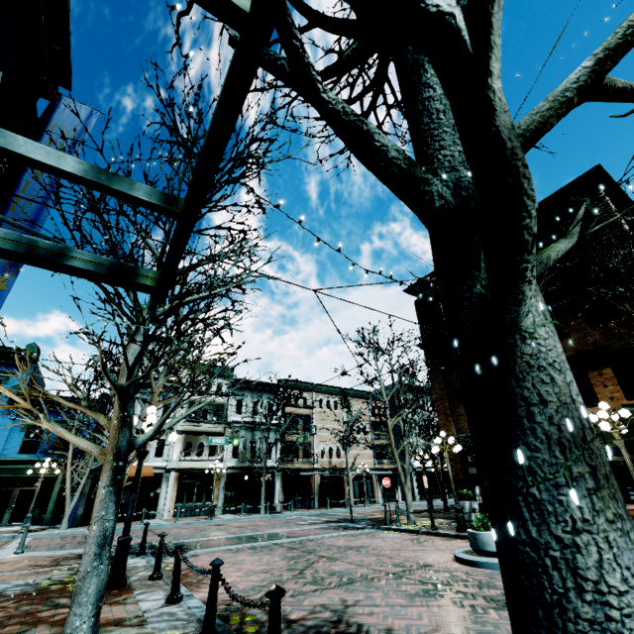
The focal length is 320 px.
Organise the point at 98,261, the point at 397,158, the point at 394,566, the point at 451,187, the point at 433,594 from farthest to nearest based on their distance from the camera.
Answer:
the point at 394,566 > the point at 433,594 > the point at 98,261 > the point at 451,187 > the point at 397,158

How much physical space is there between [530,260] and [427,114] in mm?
894

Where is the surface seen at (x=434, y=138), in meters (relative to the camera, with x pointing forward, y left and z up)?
(1.31, -0.48, 0.74)

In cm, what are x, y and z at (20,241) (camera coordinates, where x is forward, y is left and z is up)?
(201, 188, 48)

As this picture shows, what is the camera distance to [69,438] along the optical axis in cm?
450

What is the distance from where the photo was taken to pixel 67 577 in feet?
24.5

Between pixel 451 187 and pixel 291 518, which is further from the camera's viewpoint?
pixel 291 518

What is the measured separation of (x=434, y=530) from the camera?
1262 centimetres

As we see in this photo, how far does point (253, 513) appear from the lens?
2577 centimetres

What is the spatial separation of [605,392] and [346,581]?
12.5 metres

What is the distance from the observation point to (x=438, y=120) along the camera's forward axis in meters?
1.33

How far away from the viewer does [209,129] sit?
137 cm

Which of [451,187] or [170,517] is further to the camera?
[170,517]

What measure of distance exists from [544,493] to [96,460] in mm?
28982

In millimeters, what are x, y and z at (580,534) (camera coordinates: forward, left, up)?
(713, -591, -489)

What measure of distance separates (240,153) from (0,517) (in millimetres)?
27307

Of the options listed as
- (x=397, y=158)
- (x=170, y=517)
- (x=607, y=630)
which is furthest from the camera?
(x=170, y=517)

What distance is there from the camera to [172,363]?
976cm

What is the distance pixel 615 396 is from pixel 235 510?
83.9ft

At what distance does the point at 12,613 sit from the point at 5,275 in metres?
5.72

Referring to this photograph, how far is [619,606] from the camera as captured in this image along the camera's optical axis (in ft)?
2.15

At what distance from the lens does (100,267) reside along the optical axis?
222 cm

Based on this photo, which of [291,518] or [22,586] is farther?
[291,518]
